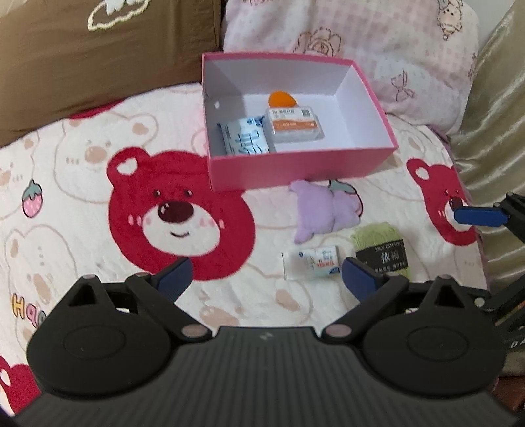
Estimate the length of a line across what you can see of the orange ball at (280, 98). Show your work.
Actual size ~ 4.7 cm
Edges: (268, 99), (294, 98)
Apparent size = sqrt((294 - 268)**2 + (99 - 98)**2) = 26 px
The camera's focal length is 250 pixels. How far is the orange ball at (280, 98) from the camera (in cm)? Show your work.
Distance = focal length * actual size / apparent size = 250 * 4.7 / 26 = 45.2 cm
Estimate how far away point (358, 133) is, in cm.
43.4
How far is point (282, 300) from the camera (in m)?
0.324
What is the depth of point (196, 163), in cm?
38.4
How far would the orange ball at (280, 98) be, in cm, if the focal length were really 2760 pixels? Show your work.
Distance = focal length * actual size / apparent size = 2760 * 4.7 / 26 = 498.9 cm
